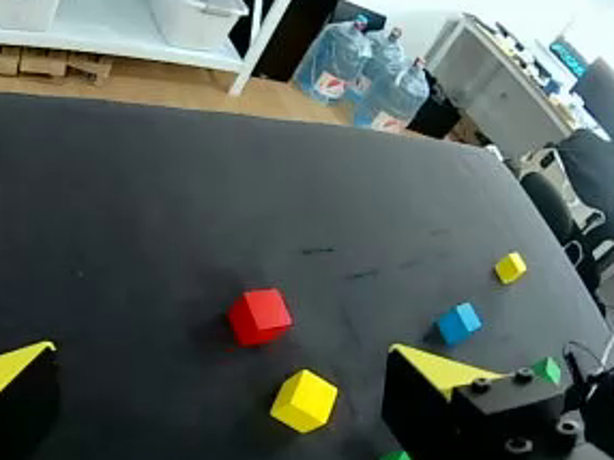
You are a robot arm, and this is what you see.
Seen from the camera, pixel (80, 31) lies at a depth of 124 cm.
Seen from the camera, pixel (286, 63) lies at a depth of 195 cm.
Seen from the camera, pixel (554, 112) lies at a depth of 210 cm.
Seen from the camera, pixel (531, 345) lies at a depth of 54 cm.
